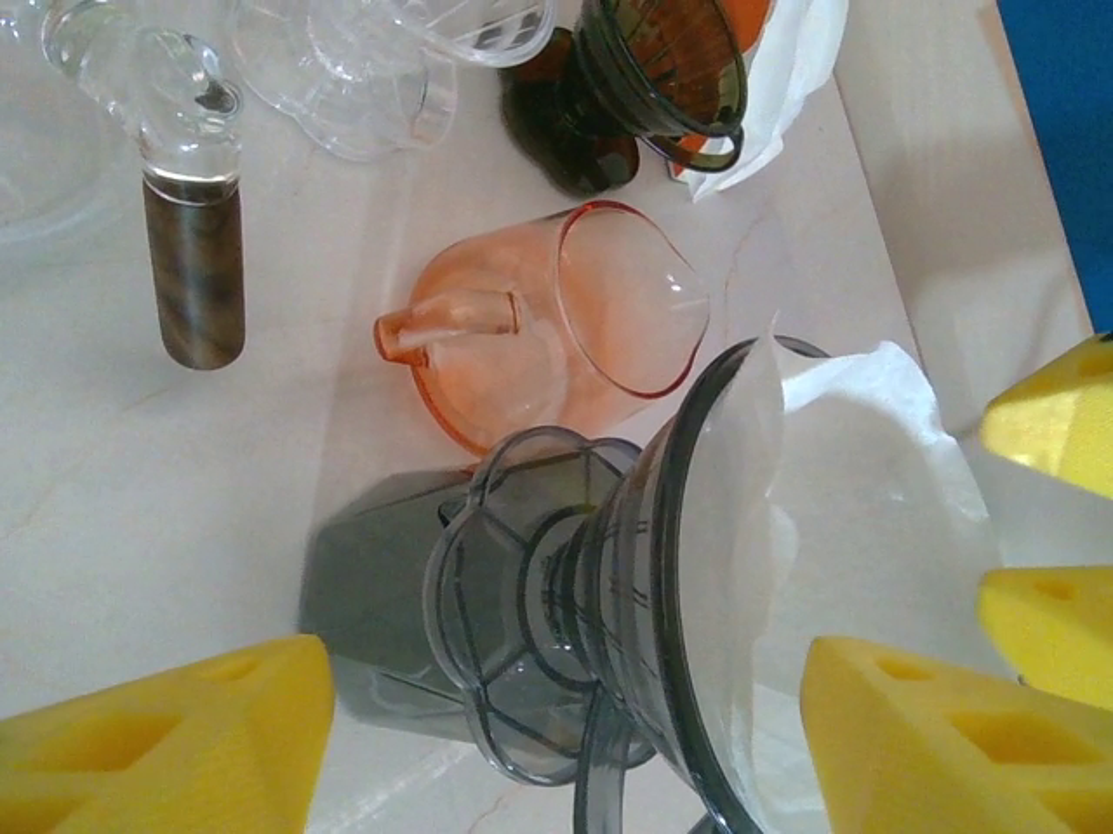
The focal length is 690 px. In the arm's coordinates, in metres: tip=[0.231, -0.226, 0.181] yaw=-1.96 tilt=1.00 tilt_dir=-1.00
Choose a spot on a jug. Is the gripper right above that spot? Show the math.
Jug: at (562, 320)
Where the gripper would land: (218, 656)
Gap right in the picture ≈ 0.066 m
Gap up in the picture ≈ 0.103 m
Picture right, in the arm's axes = (cos(yaw), sin(yaw)) = (cos(-1.96), sin(-1.96)) = (-0.379, -0.925)
Picture up, in the arm's axes = (-sin(yaw), cos(yaw)) = (0.925, -0.379)
Move = gap right × picture right + gap up × picture up = 0.066 × (-0.379, -0.925) + 0.103 × (0.925, -0.379) = (0.070, -0.100) m
Target = tip + move = (0.231, -0.226) + (0.070, -0.100) = (0.301, -0.326) m
Length of the move = √(0.070² + (-0.100)²) = 0.122 m
Lined up (within 0.02 m)? 0.122 ≥ 0.02, so no
